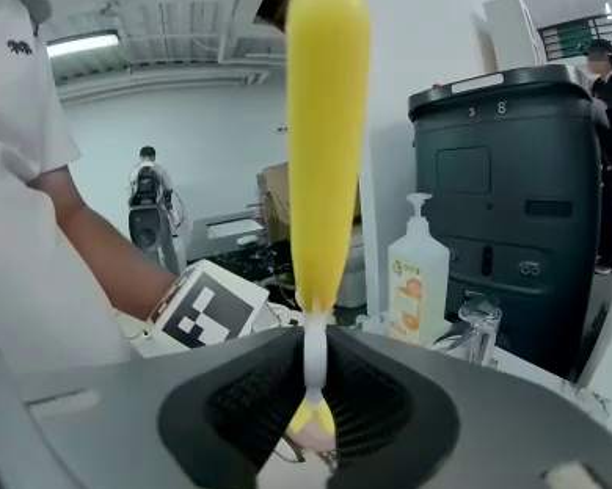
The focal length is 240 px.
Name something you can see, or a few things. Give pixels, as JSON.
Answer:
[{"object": "brush", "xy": [327, 134]}]

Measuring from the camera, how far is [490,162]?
0.480 metres

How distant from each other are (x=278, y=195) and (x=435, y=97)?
0.897 meters

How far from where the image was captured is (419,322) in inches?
15.20

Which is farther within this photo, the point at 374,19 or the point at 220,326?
the point at 374,19

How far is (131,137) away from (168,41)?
1.423 metres

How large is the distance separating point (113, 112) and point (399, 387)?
13.816ft

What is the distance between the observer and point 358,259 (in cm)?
125.8

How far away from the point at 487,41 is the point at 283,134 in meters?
2.912

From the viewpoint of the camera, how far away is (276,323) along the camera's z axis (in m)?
0.195

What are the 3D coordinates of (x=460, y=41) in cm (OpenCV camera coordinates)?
(90.5, -117.3, 92.6)

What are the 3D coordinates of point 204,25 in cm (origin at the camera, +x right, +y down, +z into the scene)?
(-118.2, -239.3, 189.4)

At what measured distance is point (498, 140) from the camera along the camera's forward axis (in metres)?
0.446

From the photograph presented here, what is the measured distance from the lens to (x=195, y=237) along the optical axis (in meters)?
1.297

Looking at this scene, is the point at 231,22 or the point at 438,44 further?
the point at 231,22

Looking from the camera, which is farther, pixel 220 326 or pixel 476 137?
pixel 476 137

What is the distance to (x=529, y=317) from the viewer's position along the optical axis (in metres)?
0.483

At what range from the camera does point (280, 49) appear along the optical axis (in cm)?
242.1
